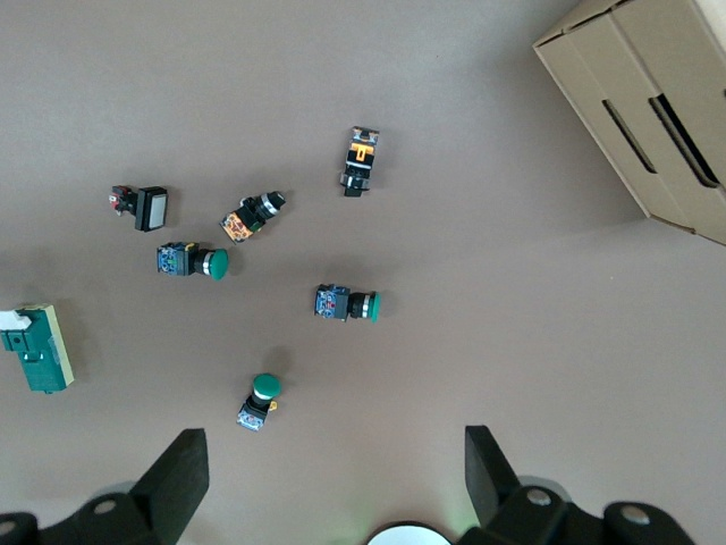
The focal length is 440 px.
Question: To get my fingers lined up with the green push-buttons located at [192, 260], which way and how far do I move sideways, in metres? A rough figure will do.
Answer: 0.20 metres left

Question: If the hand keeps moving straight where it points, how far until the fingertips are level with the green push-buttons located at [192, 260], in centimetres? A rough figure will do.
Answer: About 38 centimetres

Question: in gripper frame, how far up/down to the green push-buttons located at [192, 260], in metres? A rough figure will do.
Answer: 0.03 metres up

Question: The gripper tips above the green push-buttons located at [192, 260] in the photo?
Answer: No

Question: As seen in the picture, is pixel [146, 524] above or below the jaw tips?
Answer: Below

